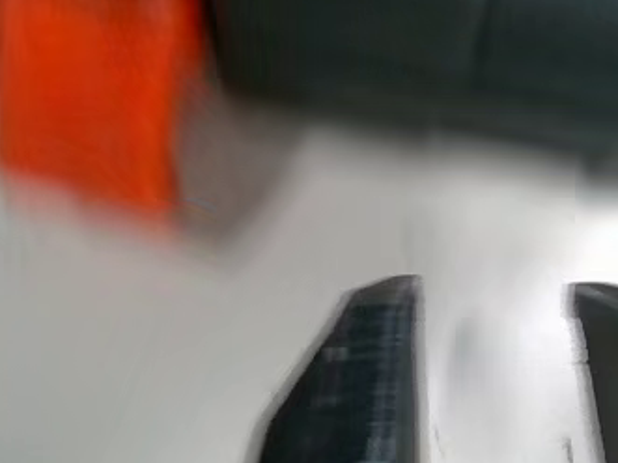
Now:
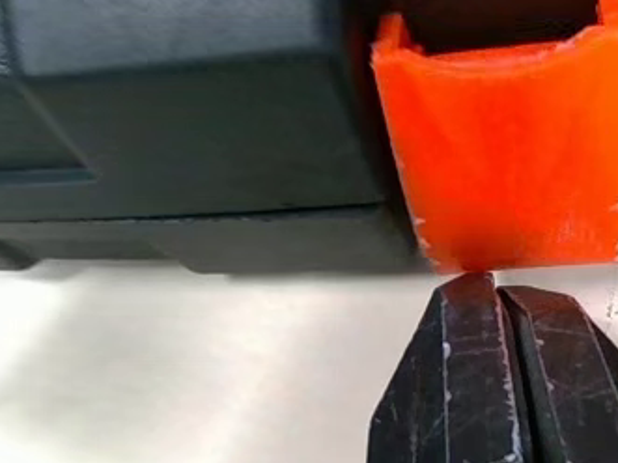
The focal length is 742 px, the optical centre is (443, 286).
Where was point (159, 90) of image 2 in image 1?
out of view
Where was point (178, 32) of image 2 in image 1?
out of view
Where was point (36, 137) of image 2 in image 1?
out of view
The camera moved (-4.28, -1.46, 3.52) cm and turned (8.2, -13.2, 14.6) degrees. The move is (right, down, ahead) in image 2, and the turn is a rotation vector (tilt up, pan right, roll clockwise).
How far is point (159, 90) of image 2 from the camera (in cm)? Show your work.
Same point in image 1: out of view, so can't triangulate
Depth ≈ 7.5 cm
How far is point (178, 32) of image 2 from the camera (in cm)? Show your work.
Same point in image 1: out of view, so can't triangulate
Depth ≈ 7.2 cm
